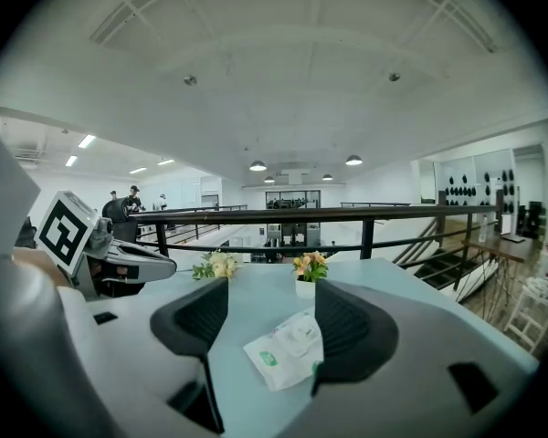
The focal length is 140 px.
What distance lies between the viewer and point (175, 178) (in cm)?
481.9

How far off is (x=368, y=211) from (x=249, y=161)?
5418mm

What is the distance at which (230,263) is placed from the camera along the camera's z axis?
580 mm

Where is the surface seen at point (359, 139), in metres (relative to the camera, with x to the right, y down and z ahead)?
(2.815, -2.586, 3.709)

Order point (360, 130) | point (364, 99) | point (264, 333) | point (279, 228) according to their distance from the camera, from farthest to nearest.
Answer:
point (279, 228)
point (360, 130)
point (364, 99)
point (264, 333)

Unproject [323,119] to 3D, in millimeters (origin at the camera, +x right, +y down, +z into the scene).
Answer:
(1376, -2687, 3141)

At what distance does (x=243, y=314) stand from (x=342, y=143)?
5337 millimetres

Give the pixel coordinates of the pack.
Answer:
[288, 349]

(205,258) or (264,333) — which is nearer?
(264,333)

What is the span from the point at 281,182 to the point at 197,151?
13.425 feet

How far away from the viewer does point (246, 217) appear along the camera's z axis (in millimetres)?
745

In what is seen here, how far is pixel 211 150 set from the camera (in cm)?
369.1

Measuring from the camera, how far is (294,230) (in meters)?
7.215

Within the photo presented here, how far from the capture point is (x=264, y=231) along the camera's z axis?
7369mm

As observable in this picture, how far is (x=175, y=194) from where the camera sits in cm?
476.2

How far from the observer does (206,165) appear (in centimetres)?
391.3

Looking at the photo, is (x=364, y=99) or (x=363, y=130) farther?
(x=363, y=130)

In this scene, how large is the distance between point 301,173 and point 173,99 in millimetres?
5193
